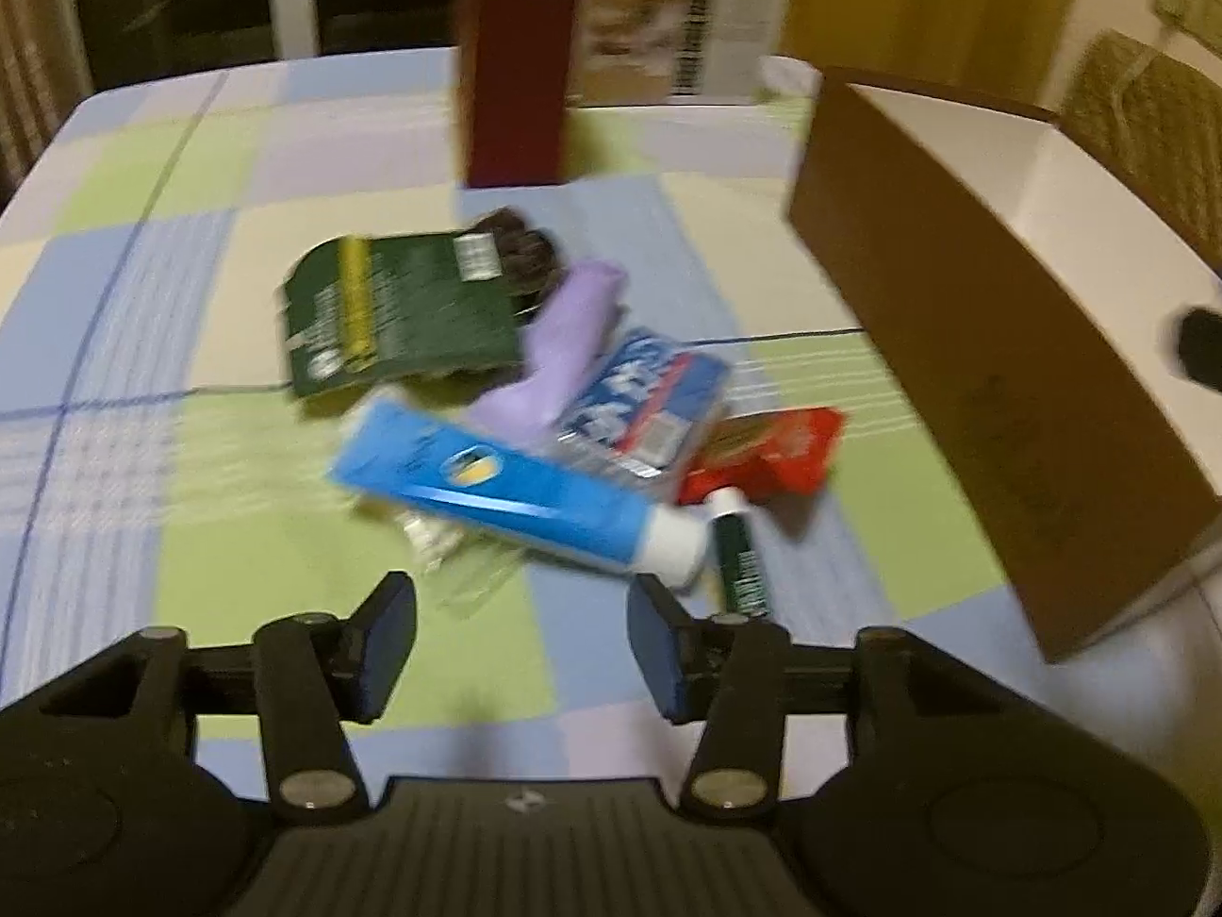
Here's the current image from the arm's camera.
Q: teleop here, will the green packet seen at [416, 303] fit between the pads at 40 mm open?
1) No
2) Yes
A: 1)
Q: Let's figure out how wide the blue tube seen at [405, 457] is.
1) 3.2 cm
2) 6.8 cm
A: 1)
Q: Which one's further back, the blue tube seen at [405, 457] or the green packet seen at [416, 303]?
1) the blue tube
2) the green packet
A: 2)
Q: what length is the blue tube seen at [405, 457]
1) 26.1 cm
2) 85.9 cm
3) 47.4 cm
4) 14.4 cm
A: 4)
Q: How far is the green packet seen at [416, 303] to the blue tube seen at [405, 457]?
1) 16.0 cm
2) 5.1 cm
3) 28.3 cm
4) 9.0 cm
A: 4)
